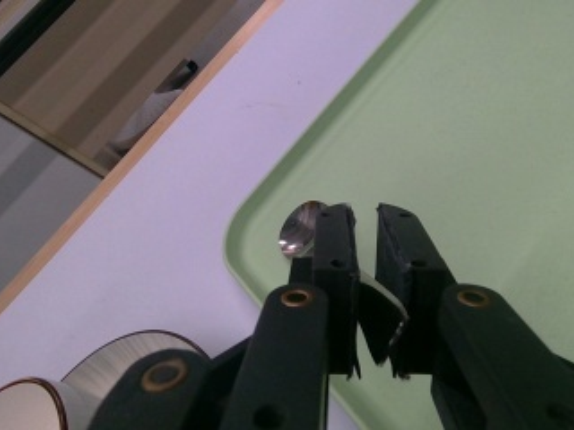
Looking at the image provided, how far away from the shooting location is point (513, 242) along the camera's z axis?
15.4cm

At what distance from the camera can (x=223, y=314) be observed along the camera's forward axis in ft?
0.759

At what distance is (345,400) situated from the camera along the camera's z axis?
0.153m

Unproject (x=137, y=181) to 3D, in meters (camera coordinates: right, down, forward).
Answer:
(-0.142, -0.032, 0.386)

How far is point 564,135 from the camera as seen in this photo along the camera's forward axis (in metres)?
0.164

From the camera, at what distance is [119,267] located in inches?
12.78

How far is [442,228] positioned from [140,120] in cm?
184.9

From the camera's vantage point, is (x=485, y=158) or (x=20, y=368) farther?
(x=20, y=368)

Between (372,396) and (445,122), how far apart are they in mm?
145

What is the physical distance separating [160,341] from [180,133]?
0.231m

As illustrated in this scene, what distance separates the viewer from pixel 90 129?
1.332 metres

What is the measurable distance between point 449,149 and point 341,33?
0.173m

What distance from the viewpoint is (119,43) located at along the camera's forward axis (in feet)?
4.262

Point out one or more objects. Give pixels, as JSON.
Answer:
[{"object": "spoon", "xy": [302, 230]}]

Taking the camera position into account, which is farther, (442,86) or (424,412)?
(442,86)

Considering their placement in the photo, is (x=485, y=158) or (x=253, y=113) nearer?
(x=485, y=158)

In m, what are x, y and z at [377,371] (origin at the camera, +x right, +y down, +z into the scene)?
(0.038, 0.066, 0.160)

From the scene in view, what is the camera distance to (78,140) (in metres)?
1.317
